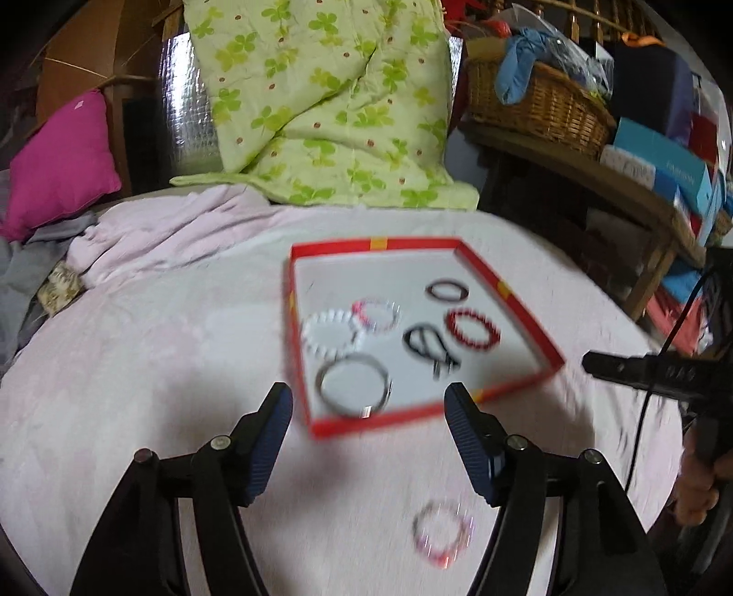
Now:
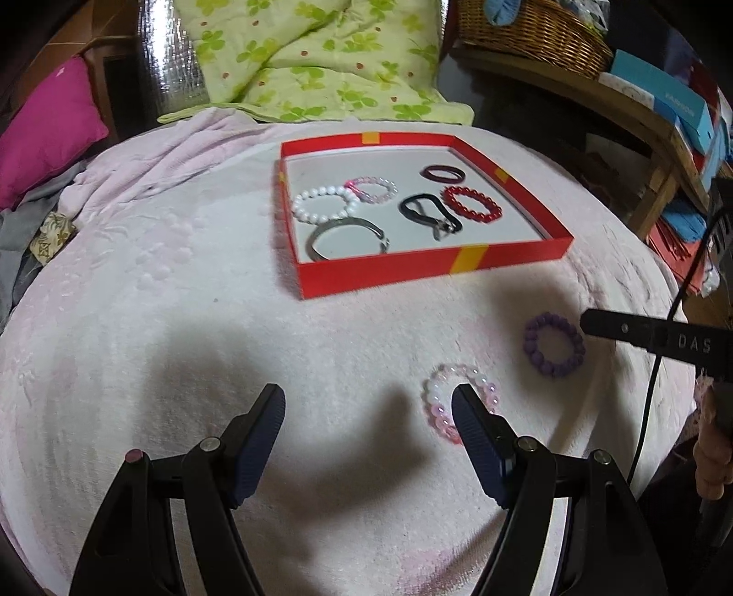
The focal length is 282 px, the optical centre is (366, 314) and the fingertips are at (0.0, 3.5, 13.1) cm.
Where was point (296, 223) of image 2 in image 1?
[305, 355]
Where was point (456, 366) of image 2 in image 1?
[443, 502]
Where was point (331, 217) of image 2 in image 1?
[339, 352]
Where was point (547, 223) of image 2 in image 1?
[542, 345]
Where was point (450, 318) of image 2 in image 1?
[441, 460]
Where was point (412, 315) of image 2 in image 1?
[408, 459]
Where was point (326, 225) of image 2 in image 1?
[334, 361]
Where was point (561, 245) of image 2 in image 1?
[553, 370]
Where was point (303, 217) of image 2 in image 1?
[312, 348]
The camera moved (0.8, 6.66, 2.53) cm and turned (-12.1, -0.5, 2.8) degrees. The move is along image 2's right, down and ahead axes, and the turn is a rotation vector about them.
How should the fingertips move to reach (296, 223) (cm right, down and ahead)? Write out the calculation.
Match in image 1: (305, 355)
Lens distortion: too large to triangulate
Depth by eye ~ 23.9 cm
Right of the camera ~ -6.3 cm
Down from the camera ~ -8.2 cm
From the fingertips = (right, down, depth) - fingertips = (-6.3, -8.2, 23.9) - (0.0, 3.5, 13.1) = (-6.3, -11.7, 10.8) cm
If I closed now, would that point be between the fingertips? no
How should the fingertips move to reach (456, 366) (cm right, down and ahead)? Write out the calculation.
Match in image 1: (443, 502)
Lens distortion: too large to triangulate
Depth by eye ~ 16.6 cm
Right of the camera ~ 5.6 cm
Down from the camera ~ 3.2 cm
From the fingertips = (right, down, depth) - fingertips = (5.6, 3.2, 16.6) - (0.0, 3.5, 13.1) = (5.6, -0.3, 3.5) cm
If I closed now, would that point be between the fingertips? no
